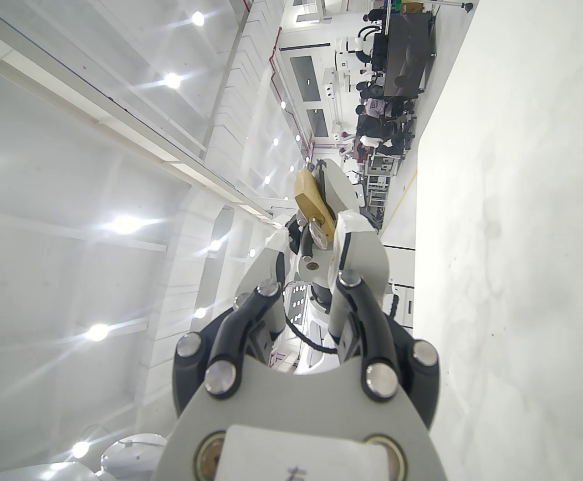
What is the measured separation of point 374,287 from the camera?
0.354 feet

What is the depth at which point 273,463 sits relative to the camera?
50mm
